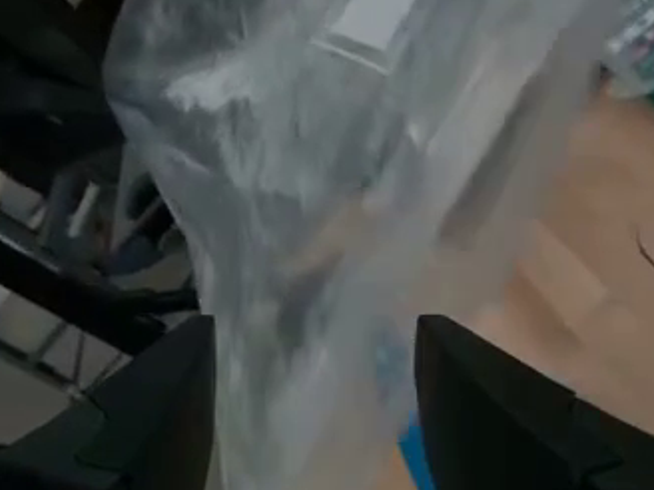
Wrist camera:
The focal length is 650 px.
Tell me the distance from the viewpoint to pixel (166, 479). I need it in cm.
~7.0 centimeters
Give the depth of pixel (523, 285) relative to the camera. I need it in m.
~0.642 meters
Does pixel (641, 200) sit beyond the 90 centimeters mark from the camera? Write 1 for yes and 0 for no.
0
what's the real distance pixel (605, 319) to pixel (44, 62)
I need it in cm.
~49.0 centimeters
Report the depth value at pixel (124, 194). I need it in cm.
~124.5 centimeters
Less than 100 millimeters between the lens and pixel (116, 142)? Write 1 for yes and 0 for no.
0
